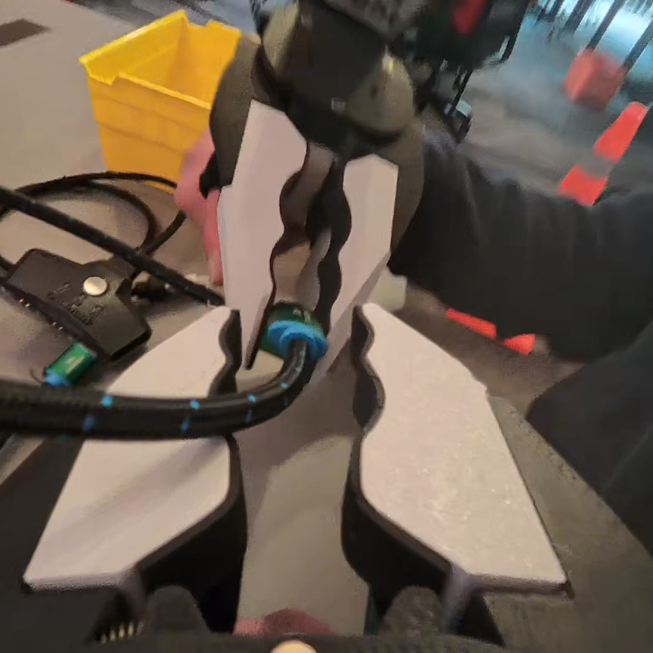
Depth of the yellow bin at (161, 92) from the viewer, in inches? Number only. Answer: 15.6
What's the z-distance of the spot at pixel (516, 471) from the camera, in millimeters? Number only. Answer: 78
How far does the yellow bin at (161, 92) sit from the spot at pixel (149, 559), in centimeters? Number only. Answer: 42.0
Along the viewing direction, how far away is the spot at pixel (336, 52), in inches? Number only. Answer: 8.1
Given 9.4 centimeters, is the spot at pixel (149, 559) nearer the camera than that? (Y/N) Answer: Y
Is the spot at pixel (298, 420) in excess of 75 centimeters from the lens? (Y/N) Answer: N
